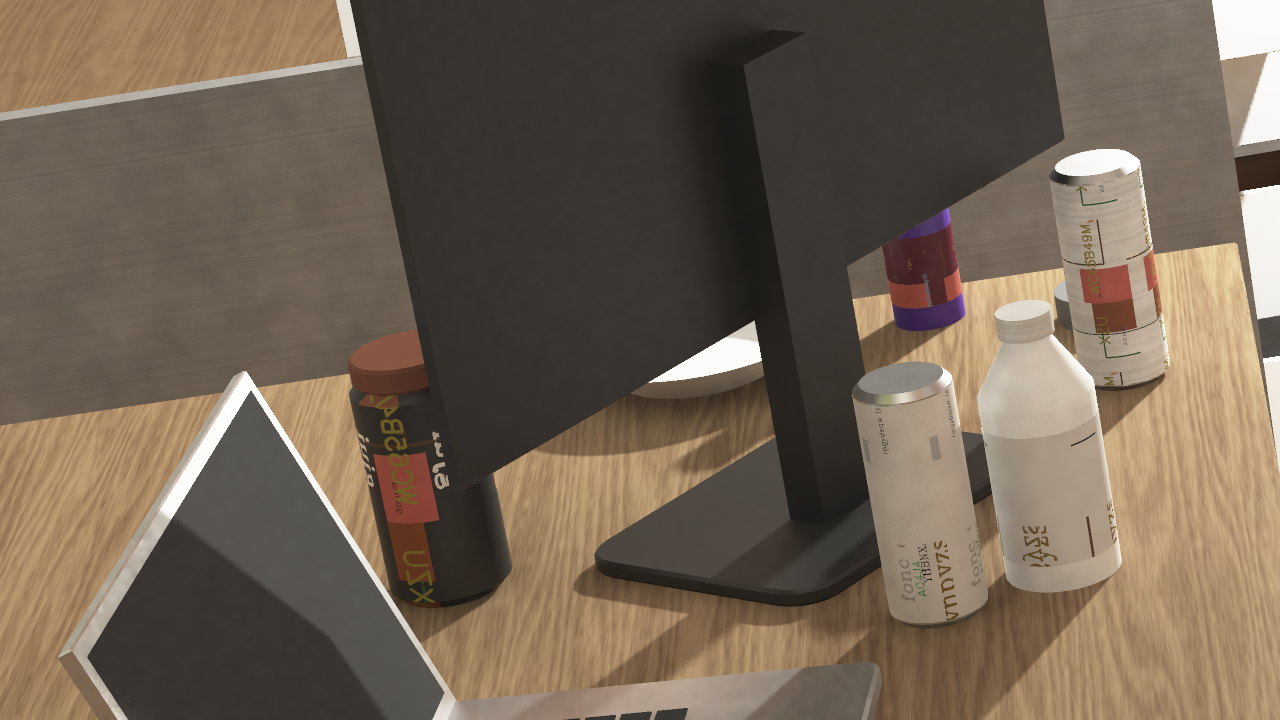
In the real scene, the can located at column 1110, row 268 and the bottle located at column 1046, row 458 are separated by 0.28 m, point to point.
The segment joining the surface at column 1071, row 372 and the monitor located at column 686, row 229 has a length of 0.23 m.
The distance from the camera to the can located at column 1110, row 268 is 2.82 m.
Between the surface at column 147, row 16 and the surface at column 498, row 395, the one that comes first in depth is the surface at column 498, row 395.
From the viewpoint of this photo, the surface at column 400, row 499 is 2.69 m away.
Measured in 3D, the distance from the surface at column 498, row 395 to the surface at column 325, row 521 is 0.11 m.
